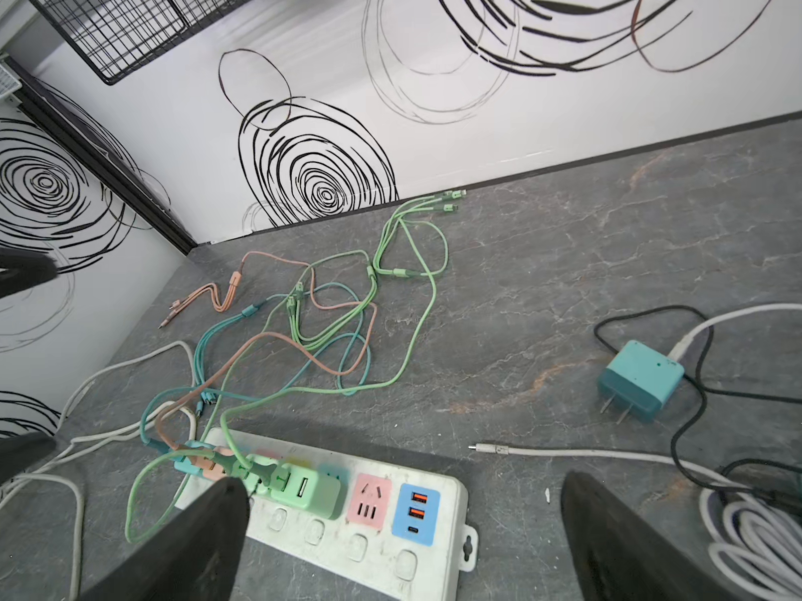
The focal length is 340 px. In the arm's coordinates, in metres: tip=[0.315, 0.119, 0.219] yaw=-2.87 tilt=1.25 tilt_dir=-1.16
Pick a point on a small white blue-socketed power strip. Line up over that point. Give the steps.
Small white blue-socketed power strip: pixel (395, 541)
Where the gripper would land: (517, 574)
Offset right in the image ≈ -0.081 m
Offset up in the image ≈ 0.019 m
Image right, in the arm's axes = (cos(yaw), sin(yaw)) = (cos(-2.87), sin(-2.87)) = (-0.963, -0.268)
Image up, in the arm's axes = (-sin(yaw), cos(yaw)) = (0.268, -0.963)
Move = offset right × image right + offset up × image up = -0.081 × (-0.963, -0.268) + 0.019 × (0.268, -0.963) = (0.083, 0.003) m
Goal = tip + move = (0.315, 0.119) + (0.083, 0.003) = (0.398, 0.122) m
Distance to move = √(0.083² + 0.003²) = 0.083 m
Lined up before the move (within 0.02 m)? 0.083 ≥ 0.02, so no
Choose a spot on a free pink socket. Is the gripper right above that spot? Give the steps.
Free pink socket: pixel (372, 489)
Where the gripper would land: (517, 574)
Offset right in the image ≈ -0.102 m
Offset up in the image ≈ 0.054 m
Image right, in the arm's axes = (cos(yaw), sin(yaw)) = (cos(-2.87), sin(-2.87)) = (-0.963, -0.268)
Image up, in the arm's axes = (-sin(yaw), cos(yaw)) = (0.268, -0.963)
Move = offset right × image right + offset up × image up = -0.102 × (-0.963, -0.268) + 0.054 × (0.268, -0.963) = (0.113, -0.025) m
Goal = tip + move = (0.315, 0.119) + (0.113, -0.025) = (0.428, 0.094) m
Distance to move = √(0.113² + (-0.025)²) = 0.116 m
Lined up (within 0.02 m)? 0.116 ≥ 0.02, so no
